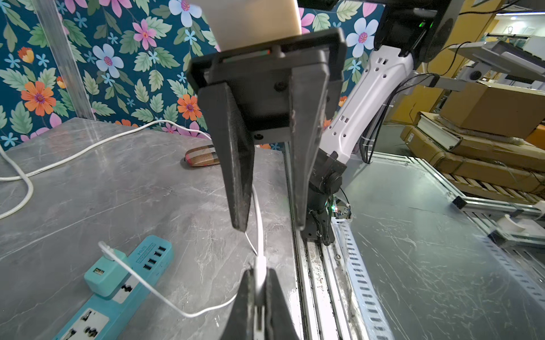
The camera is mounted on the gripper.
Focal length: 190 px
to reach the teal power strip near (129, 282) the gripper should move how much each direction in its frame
7.5 inches to the left, then 6.5 inches down, then 4.4 inches forward
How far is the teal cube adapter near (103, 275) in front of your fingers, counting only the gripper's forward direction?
3.6 inches
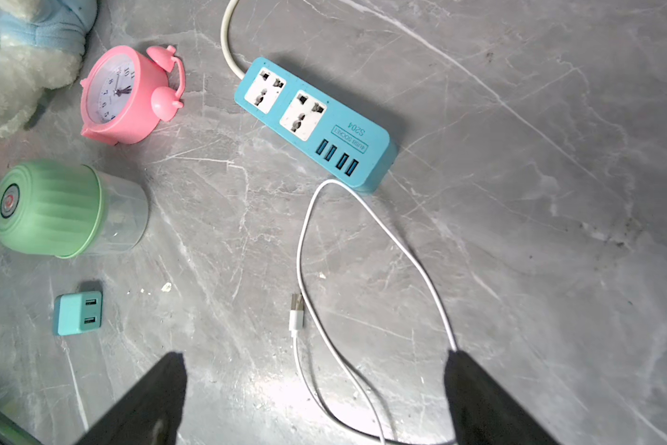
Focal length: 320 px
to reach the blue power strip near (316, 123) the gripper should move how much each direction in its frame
0.3 inches to the right, then 0.6 inches up, then 7.8 inches forward
